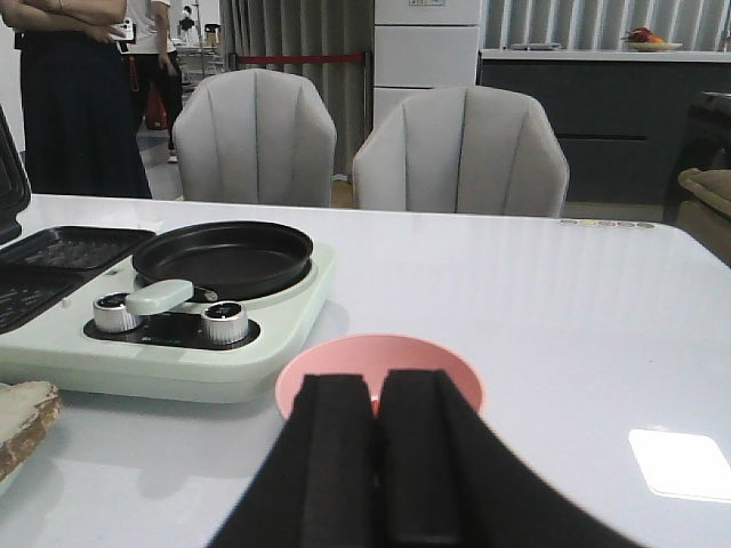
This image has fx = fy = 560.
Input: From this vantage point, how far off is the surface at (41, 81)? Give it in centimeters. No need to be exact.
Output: 208 centimeters.
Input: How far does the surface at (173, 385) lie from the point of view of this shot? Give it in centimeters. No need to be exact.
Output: 39 centimeters.
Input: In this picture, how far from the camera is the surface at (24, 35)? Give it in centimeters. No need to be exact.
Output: 207 centimeters.
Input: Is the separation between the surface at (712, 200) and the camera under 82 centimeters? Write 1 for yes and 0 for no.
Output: 0
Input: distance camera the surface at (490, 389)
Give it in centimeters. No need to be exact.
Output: 46 centimeters.
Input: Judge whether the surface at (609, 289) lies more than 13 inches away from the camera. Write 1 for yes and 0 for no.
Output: 1
